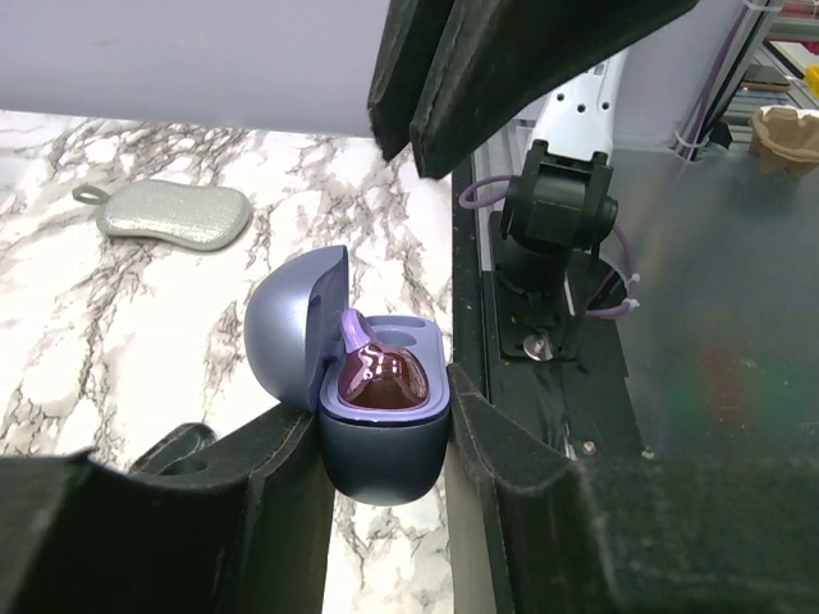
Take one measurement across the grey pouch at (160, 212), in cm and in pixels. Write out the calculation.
Real size ≈ 15.4 cm
Opposite edges: (100, 206), (247, 222)
Size in the image = √((247 − 100)² + (222 − 206)²) = 148 px
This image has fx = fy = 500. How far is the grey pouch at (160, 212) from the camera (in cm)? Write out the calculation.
Distance = focal length × real size ÷ size in the image = 500 × 15.4 ÷ 148 = 52.0 cm
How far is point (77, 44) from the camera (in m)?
0.631
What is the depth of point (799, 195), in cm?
63.9
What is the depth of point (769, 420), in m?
0.425
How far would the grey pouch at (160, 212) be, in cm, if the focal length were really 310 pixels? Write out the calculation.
Distance = focal length × real size ÷ size in the image = 310 × 15.4 ÷ 148 = 32.3 cm
